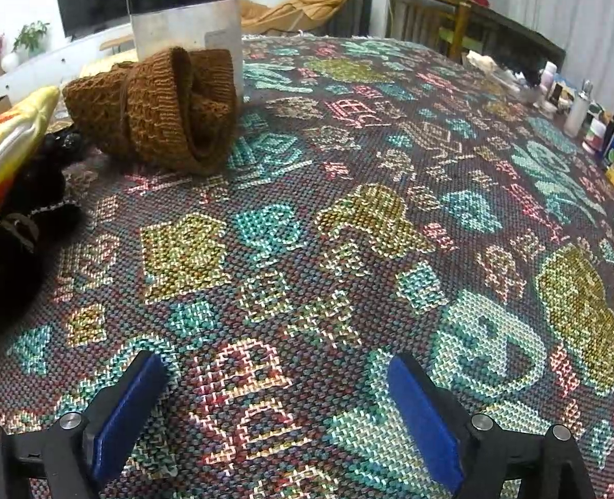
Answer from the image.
If you stretched a string from the brown knit at [168, 106] straight to the point at [92, 187], how long would it be, in cm?

8.6 centimetres

Estimate the distance between the camera and the point at [155, 285]. In cm, please.

12.8 centimetres

What's the camera depth reading for the point at [92, 187], in cm?

17.3 centimetres

Depth reading at the brown knit at [168, 106], in cm?

13.8 centimetres

Estimate the distance between the camera and the point at [346, 340]. In cm, please.

11.9 centimetres

Which one is less deep in the scene, the point at [61, 69] or the point at [438, 263]?

The point at [438, 263]

please estimate depth for the point at [131, 143]
In cm, please.

16.2 centimetres

